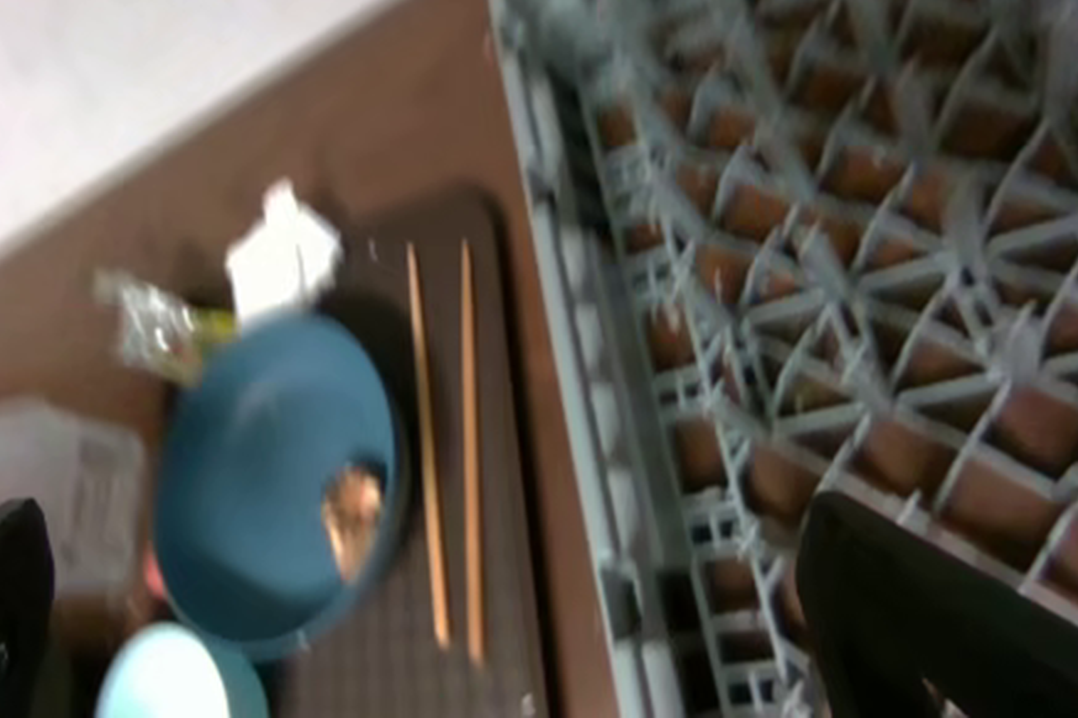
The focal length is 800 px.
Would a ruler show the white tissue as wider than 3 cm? yes
